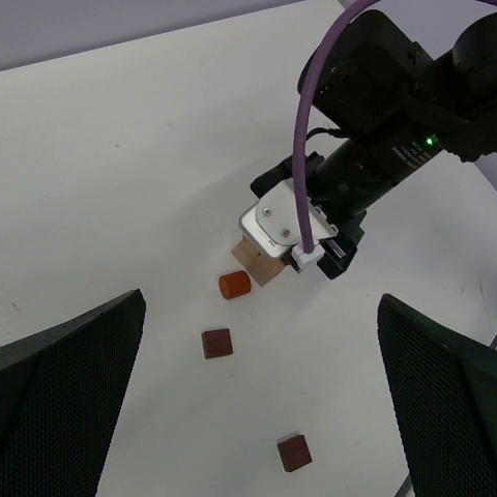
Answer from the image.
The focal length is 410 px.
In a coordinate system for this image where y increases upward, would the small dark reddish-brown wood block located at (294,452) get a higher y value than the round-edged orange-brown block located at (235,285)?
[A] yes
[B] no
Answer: [B] no
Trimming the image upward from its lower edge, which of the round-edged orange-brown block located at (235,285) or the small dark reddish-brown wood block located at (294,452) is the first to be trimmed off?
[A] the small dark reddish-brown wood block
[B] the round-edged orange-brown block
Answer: [A] the small dark reddish-brown wood block
